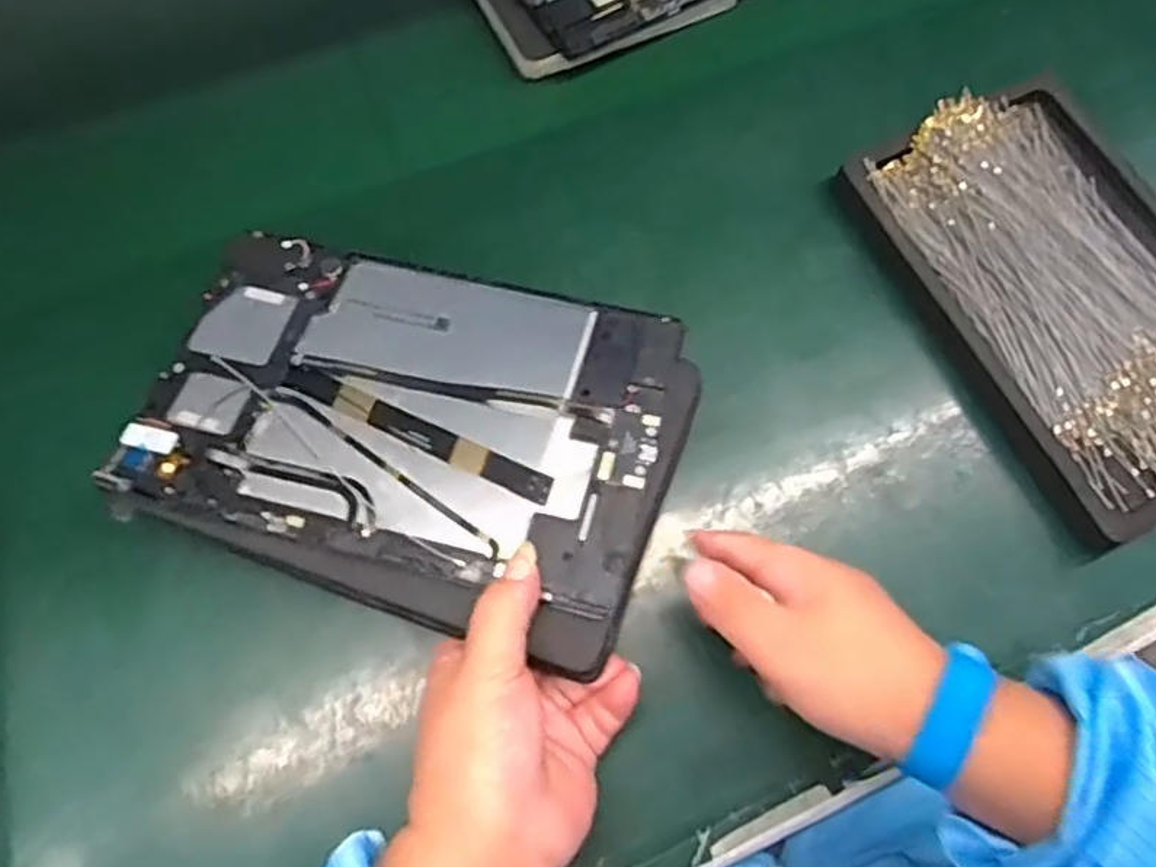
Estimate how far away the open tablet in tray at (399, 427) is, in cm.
38.5
